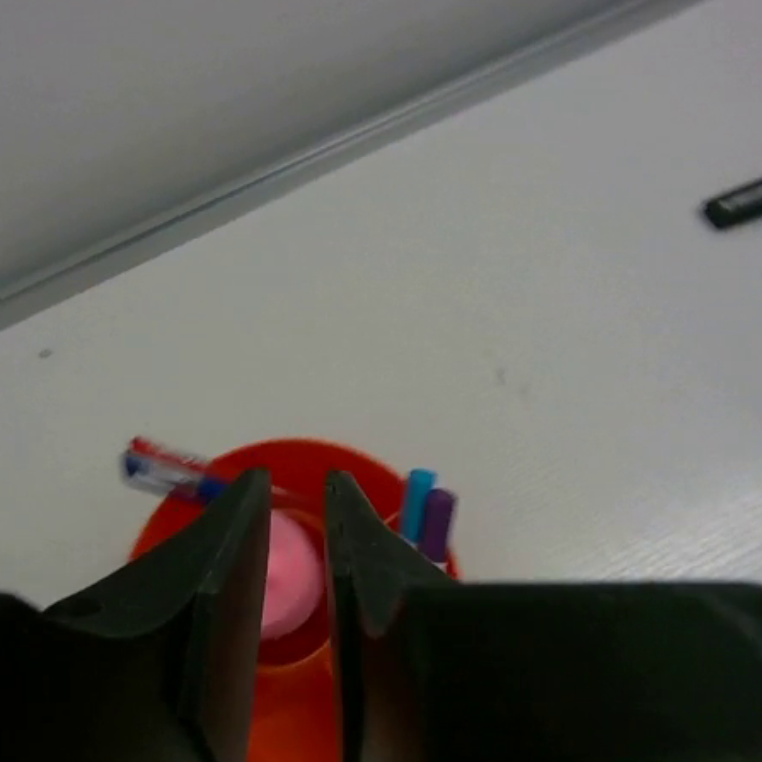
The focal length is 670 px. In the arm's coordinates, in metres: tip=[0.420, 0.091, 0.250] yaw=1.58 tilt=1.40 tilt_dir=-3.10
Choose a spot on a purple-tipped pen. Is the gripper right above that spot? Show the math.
Purple-tipped pen: pixel (438, 517)
Going straight down, the gripper lands at: (392, 659)
Offset right in the image ≈ 0.031 m
Offset up in the image ≈ 0.038 m
Image right, in the arm's axes = (cos(yaw), sin(yaw)) = (cos(1.58), sin(1.58)) = (-0.009, 1.000)
Image up, in the arm's axes = (-sin(yaw), cos(yaw)) = (-1.000, -0.009)
Move = offset right × image right + offset up × image up = 0.031 × (-0.009, 1.000) + 0.038 × (-1.000, -0.009) = (-0.038, 0.031) m
Goal = tip + move = (0.420, 0.091) + (-0.038, 0.031) = (0.382, 0.122) m
Length of the move = √((-0.038)² + 0.031²) = 0.049 m
Lined up (within 0.02 m)? 0.049 ≥ 0.02, so no
